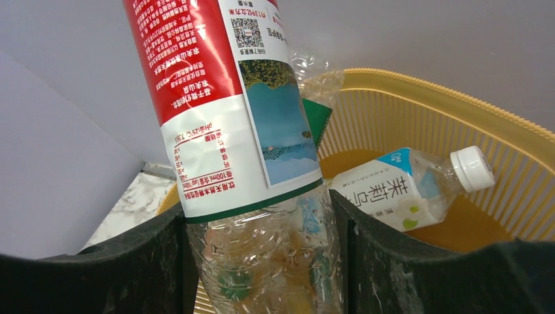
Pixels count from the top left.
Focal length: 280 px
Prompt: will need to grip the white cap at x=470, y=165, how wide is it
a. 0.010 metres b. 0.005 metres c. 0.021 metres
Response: c.

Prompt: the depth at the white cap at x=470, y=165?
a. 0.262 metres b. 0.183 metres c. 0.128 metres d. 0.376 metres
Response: b.

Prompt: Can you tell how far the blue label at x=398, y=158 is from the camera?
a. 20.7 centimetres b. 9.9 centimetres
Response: a.

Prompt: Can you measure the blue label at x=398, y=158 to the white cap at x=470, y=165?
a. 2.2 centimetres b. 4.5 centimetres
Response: b.

